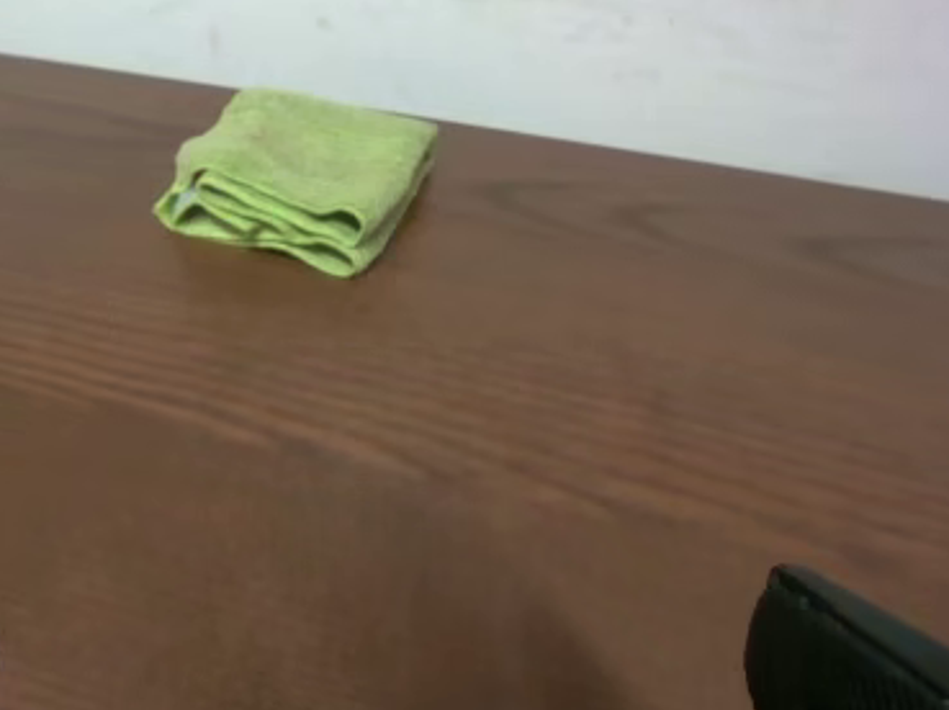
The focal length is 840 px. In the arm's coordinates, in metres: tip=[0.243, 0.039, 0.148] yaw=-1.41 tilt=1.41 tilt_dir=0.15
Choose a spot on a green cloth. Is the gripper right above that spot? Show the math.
Green cloth: at (307, 168)
Spot straight below the gripper: below the picture
Gap right in the picture ~ -0.023 m
Gap up in the picture ~ 0.371 m
Picture right, in the arm's axes = (cos(yaw), sin(yaw)) = (cos(-1.41), sin(-1.41)) = (0.160, -0.987)
Picture up, in the arm's axes = (-sin(yaw), cos(yaw)) = (0.987, 0.160)
Move = gap right * picture right + gap up * picture up = -0.023 * (0.160, -0.987) + 0.371 * (0.987, 0.160) = (0.362, 0.082) m
New position = tip + move = (0.243, 0.039) + (0.362, 0.082) = (0.605, 0.121) m
Length of the move = sqrt(0.362**2 + 0.082**2) = 0.371 m
Lined up (within 0.02 m)? 0.371 >= 0.02, so no
